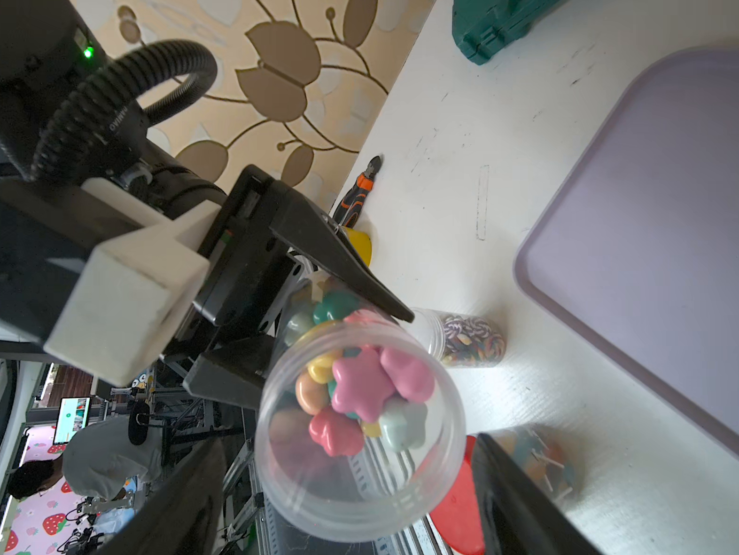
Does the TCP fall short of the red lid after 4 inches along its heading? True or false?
false
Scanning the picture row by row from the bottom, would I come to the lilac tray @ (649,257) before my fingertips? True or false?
False.
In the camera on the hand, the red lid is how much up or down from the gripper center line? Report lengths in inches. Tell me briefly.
Approximately 6.3 inches down.
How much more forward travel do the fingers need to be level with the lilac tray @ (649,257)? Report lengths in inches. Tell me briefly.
Looks like 6.8 inches.
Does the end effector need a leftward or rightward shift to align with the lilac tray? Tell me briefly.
Right, that's it.
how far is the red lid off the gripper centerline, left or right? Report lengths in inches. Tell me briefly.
Around 3.3 inches right.
